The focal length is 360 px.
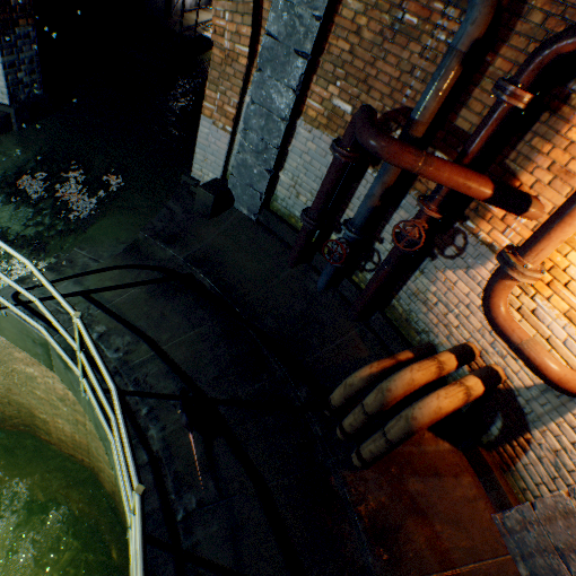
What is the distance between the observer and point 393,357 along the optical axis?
4.09 metres

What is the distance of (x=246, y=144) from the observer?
17.0 feet

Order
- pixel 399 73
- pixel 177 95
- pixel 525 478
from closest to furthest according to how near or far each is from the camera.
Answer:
pixel 525 478 < pixel 399 73 < pixel 177 95

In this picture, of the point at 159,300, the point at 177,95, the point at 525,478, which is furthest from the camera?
the point at 177,95

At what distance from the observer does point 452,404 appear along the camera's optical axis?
3.27m

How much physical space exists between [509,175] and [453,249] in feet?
2.91

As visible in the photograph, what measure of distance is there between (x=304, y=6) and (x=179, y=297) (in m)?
3.75

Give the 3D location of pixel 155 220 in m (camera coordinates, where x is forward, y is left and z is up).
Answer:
(5.52, 2.08, 1.05)

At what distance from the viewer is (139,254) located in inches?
201

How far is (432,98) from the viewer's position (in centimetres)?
345

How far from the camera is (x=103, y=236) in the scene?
5.19m

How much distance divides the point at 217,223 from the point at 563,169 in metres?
4.35

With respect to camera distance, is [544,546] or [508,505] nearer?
[544,546]

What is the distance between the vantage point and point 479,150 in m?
3.32

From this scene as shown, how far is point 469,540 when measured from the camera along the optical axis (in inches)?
143

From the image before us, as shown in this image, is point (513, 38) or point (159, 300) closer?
point (513, 38)

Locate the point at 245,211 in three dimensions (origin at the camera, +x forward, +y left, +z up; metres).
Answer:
(5.81, 0.70, 1.24)

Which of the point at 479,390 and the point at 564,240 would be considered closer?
the point at 564,240

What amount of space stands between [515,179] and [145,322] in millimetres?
4239

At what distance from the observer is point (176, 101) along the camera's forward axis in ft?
31.3

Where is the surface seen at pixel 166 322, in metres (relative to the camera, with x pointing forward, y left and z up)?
(4.50, 1.54, -0.43)

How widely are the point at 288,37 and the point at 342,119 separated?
1.12 meters

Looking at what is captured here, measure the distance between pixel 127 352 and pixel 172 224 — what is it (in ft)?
7.59
